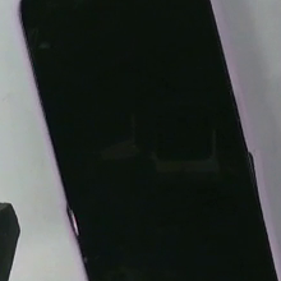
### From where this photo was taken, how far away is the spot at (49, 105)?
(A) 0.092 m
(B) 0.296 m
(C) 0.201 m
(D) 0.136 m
C

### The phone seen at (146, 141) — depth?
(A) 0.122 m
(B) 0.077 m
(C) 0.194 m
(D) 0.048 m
C

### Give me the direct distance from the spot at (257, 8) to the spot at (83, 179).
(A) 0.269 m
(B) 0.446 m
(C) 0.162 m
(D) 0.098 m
D

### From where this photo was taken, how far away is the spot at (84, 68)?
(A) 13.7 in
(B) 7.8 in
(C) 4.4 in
B

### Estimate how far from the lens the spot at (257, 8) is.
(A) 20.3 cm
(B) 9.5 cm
A

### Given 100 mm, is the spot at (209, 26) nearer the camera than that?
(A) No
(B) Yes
A

